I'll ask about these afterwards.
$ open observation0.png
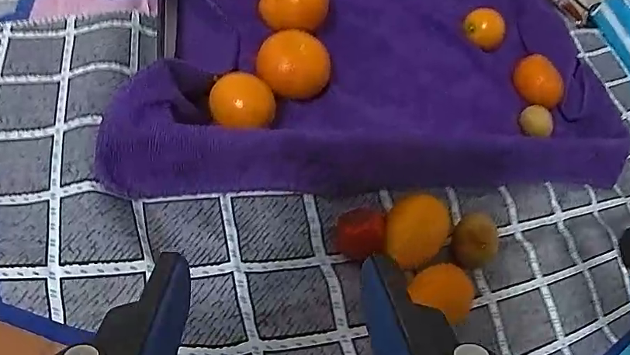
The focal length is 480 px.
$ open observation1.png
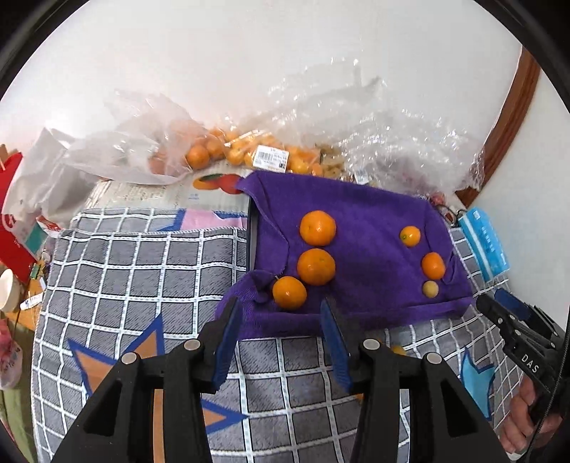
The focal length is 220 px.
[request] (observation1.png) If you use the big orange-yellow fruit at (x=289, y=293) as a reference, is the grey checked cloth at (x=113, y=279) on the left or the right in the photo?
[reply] left
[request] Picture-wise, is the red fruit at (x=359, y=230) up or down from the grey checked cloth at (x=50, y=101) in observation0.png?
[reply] down
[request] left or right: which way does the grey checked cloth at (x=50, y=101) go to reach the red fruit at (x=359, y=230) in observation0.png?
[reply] right
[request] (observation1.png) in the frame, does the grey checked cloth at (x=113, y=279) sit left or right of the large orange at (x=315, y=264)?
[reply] left
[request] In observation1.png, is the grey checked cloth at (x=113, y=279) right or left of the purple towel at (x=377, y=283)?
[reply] left
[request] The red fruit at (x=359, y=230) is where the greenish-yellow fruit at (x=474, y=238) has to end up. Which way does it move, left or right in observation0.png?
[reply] left
